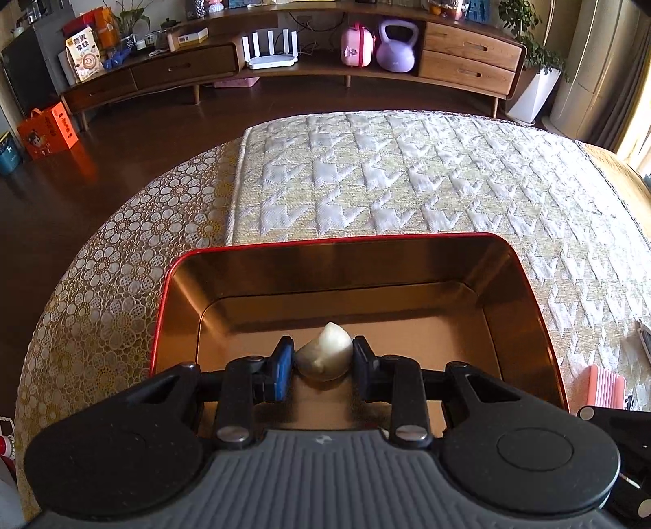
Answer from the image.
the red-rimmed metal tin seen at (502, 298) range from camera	152 mm
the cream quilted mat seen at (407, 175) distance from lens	257 mm
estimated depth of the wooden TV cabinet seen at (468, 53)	986 mm
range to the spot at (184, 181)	266 mm
